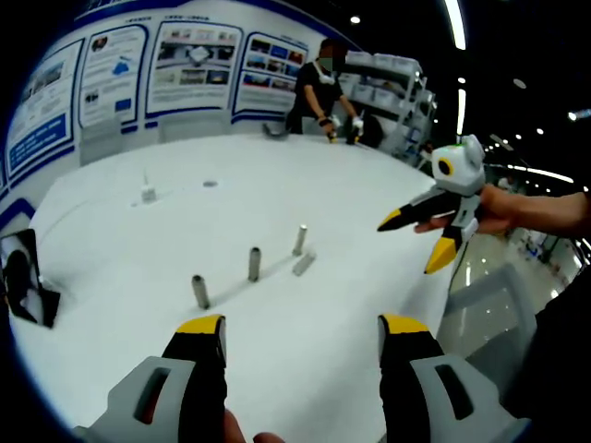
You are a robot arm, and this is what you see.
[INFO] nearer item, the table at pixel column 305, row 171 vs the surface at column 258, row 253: The surface at column 258, row 253.
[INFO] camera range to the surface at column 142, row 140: 133 centimeters.
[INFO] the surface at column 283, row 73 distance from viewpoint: 193 centimeters.
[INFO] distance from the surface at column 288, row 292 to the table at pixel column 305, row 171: 50 centimeters.
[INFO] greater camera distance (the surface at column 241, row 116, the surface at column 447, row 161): The surface at column 241, row 116.
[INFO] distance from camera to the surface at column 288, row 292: 27 centimeters.
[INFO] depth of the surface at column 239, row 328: 21 centimeters.
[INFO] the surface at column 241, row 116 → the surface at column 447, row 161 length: 234 centimeters.
